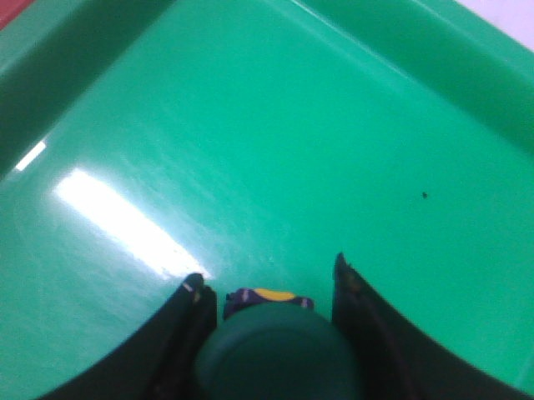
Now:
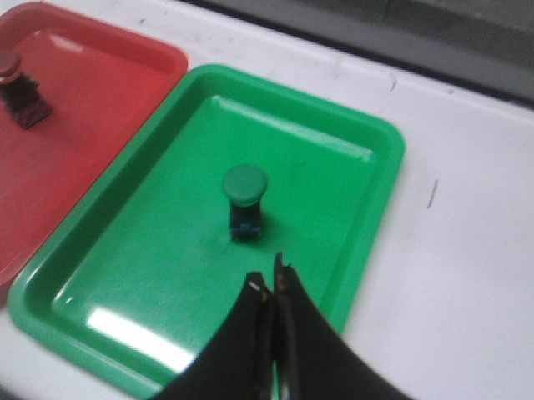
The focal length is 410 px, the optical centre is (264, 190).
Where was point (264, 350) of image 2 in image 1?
on the gripper
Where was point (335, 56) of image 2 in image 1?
out of view
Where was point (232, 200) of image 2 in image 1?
out of view
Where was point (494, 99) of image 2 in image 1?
out of view
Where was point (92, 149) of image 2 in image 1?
out of view
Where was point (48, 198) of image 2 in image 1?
out of view
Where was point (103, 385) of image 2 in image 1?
out of view
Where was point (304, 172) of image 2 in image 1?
[418, 216]
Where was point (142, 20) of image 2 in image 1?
out of view
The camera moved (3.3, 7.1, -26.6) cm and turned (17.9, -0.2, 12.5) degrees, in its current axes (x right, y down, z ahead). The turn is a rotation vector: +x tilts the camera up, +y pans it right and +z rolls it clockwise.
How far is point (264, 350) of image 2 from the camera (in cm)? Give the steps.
Match in image 1: it moves with the camera, so can't triangulate
Depth ≈ 7.9 cm
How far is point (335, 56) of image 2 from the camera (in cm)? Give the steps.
Match in image 1: out of view, so can't triangulate
Depth ≈ 54.3 cm
